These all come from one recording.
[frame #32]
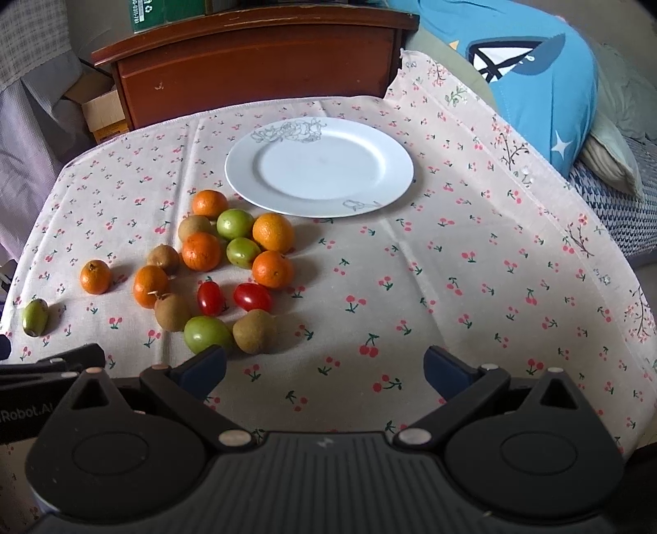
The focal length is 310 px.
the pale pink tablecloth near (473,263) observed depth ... 0.24 metres
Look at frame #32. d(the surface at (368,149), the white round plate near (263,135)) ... 0.13 metres
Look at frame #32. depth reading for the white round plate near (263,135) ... 0.34 metres
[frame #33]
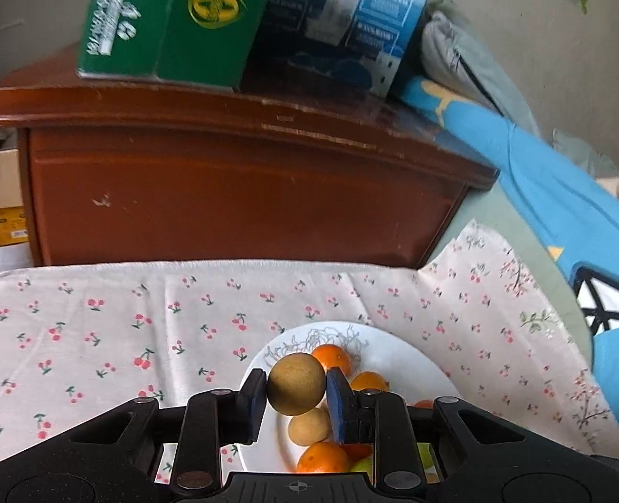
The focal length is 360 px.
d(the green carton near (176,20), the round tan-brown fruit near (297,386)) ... 0.22 metres
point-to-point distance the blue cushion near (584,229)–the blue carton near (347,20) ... 0.39 metres
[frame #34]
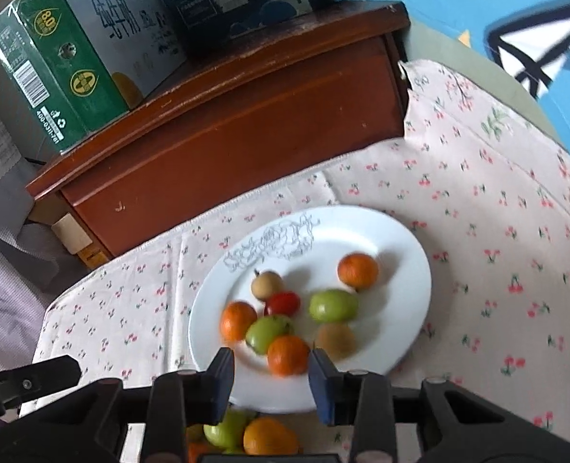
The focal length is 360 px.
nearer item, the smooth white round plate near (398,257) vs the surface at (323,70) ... the smooth white round plate near (398,257)
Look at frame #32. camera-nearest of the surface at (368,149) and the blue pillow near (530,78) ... the blue pillow near (530,78)
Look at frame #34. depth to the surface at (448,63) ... 0.28 metres
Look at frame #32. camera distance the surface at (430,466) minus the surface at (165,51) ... -0.26 metres
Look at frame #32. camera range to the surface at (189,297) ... 0.22 metres
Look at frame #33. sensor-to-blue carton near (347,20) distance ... 0.41 metres
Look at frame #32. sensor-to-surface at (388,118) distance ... 0.41 metres
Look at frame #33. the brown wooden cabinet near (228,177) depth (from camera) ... 0.27 metres
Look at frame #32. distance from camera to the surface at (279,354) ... 0.19 metres
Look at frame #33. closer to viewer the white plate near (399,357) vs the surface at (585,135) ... the white plate near (399,357)
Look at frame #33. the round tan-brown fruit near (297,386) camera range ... 0.14 metres
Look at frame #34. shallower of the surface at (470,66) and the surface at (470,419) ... the surface at (470,419)
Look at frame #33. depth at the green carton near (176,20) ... 0.18 metres
